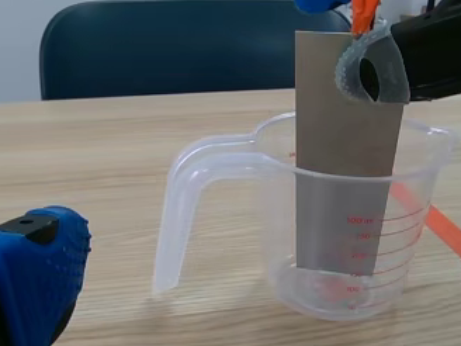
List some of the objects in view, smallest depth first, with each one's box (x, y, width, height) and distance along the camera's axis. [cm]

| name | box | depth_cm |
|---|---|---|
| gray rectangular card | [295, 31, 108, 245] | 24.5 |
| clear plastic measuring cup | [153, 114, 304, 207] | 25.5 |

